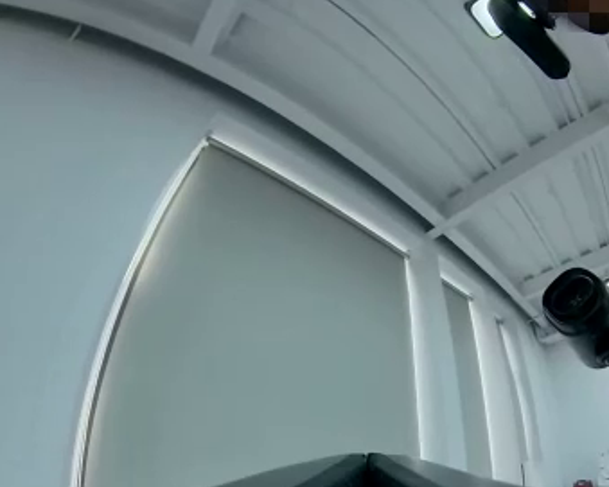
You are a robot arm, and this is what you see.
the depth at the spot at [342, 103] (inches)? Roughly 68.7 in.
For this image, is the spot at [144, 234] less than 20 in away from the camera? Nope.
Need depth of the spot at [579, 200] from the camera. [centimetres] Roughly 187.8 cm.
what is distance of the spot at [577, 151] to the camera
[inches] Roughly 55.6 in.
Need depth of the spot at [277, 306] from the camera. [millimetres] Roughly 1272 mm.
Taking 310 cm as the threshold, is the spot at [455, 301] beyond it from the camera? Nope.
